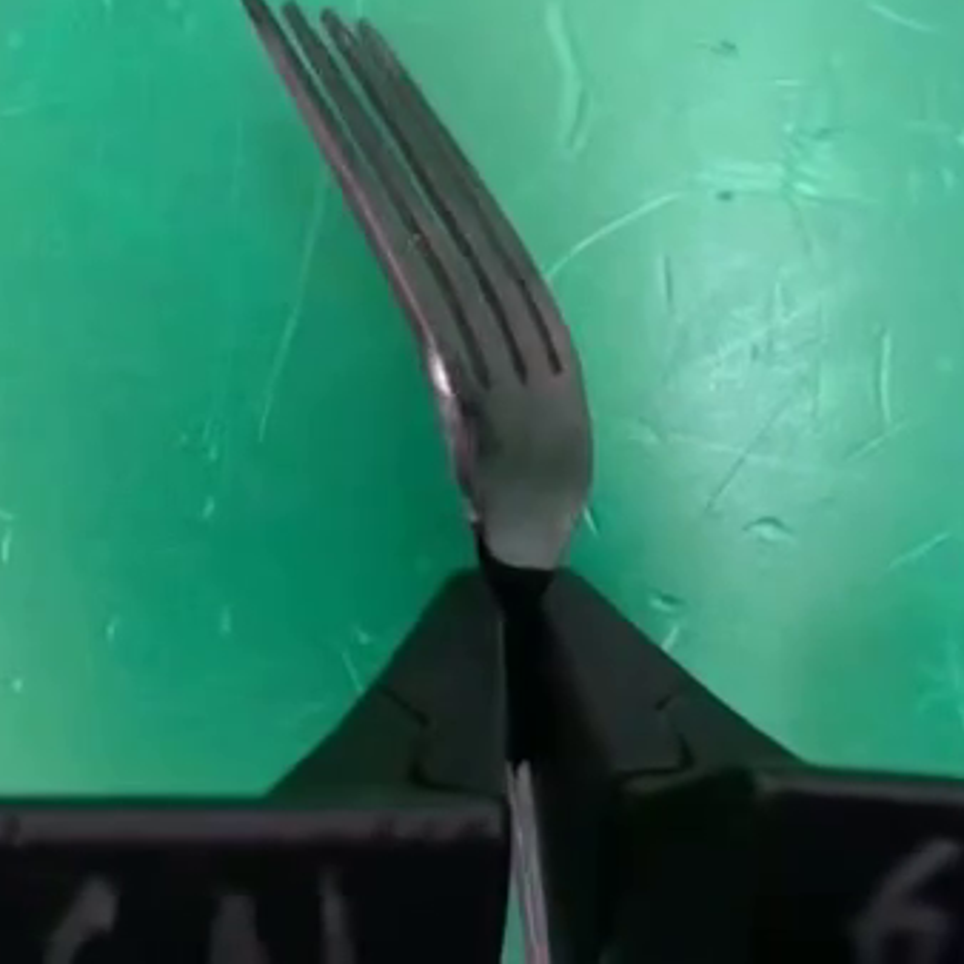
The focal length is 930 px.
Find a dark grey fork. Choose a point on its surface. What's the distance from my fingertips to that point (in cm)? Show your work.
Where the fingertips would meet: at (479, 612), depth ≈ 10.9 cm
Dark grey fork: at (474, 275), depth ≈ 10.1 cm
Ahead = object depth - fingertip depth = 10.1 - 10.9 = -0.8 cm
Right of the fingertips ≈ -0.1 cm
Down from the fingertips ≈ -3.8 cm
Distance = √(ahead² + right² + down²) = √((-0.8)² + (-0.1)² + (-3.8)²) = 3.9 cm
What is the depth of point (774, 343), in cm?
10.4
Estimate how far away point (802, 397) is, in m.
0.104
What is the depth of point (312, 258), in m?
0.108
